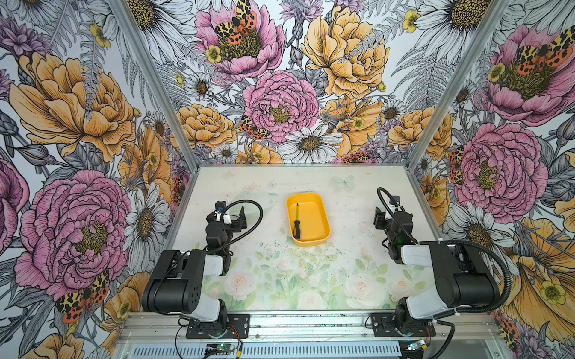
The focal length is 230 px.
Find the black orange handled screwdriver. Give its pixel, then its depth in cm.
(296, 234), 94.5 cm
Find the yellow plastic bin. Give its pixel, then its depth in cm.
(309, 209), 105.6 cm
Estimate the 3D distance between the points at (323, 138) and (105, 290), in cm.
101.7
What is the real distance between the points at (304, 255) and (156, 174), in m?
0.691
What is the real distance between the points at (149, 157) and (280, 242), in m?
0.620
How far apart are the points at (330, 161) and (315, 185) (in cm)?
20.1
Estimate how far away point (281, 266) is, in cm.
89.1
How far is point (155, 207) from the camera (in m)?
0.929
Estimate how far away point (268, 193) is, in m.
1.128
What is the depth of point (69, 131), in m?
0.572
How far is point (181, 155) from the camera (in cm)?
114.5
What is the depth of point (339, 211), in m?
1.071
